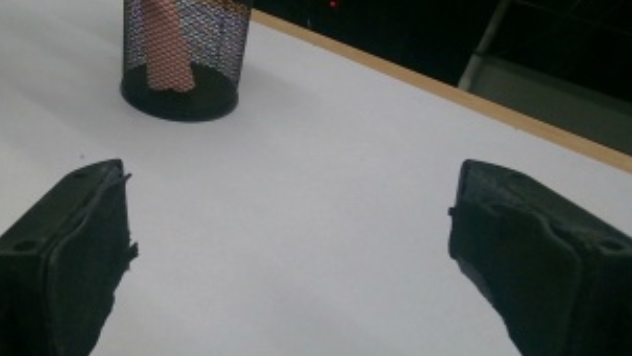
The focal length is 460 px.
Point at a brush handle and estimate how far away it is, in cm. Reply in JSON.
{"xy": [158, 21], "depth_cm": 26.5}
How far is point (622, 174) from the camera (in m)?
0.341
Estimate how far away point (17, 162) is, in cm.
23.5
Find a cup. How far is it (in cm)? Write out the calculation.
Location: (189, 32)
Edge pixels: (124, 26), (247, 26)
Size in the image = 247 - 124 = 123 px
Actual size ≈ 7.6 cm
Distance = focal length * actual size / size in the image = 460 * 7.6 / 123 = 28.4 cm
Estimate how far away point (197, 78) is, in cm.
28.6
